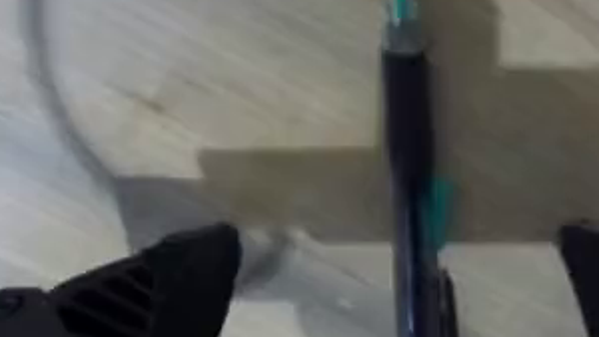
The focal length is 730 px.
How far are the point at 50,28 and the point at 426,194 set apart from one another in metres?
0.102

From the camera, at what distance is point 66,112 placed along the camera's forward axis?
201 millimetres

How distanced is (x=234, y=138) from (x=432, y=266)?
0.065 meters

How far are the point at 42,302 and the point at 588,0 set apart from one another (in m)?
0.143

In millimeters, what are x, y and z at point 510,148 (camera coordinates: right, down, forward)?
(55, -5, 186)

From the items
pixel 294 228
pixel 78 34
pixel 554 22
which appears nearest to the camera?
pixel 554 22

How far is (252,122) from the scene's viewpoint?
0.635 feet

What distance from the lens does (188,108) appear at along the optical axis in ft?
0.638

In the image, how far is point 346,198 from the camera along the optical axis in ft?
0.660

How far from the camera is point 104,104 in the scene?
0.198m

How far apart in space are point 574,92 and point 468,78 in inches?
1.05

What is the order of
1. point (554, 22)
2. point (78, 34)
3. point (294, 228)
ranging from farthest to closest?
point (294, 228), point (78, 34), point (554, 22)

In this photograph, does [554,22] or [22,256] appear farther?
[22,256]

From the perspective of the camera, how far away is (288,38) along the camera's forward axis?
0.181 m

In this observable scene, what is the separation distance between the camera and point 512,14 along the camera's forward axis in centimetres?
16.8

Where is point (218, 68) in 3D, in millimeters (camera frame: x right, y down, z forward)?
(-20, -25, 188)

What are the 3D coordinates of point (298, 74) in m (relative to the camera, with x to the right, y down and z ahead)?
(0.000, -0.023, 0.185)

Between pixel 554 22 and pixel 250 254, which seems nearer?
pixel 554 22

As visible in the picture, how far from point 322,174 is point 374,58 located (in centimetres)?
3.7

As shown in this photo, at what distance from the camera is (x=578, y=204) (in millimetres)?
191

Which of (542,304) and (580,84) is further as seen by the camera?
(542,304)

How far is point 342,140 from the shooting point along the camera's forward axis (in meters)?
0.192

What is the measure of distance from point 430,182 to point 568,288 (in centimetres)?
5.7
